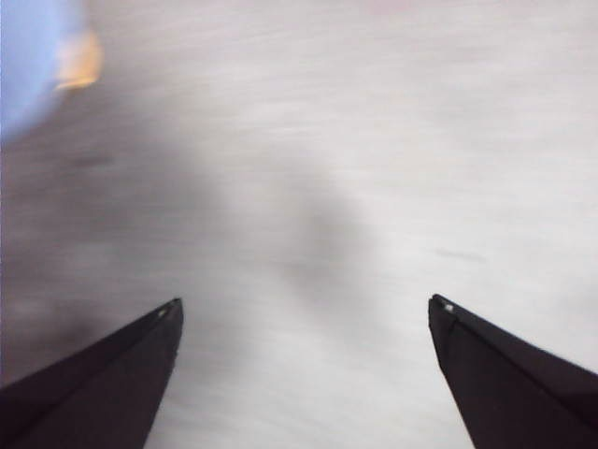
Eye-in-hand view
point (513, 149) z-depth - 23.9 centimeters.
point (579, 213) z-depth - 24.6 centimeters.
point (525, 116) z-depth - 24.7 centimeters.
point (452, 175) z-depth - 22.2 centimeters.
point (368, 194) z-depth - 20.4 centimeters.
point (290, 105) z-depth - 20.0 centimeters.
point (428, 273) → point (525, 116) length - 11.7 centimeters.
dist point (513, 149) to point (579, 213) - 5.6 centimeters.
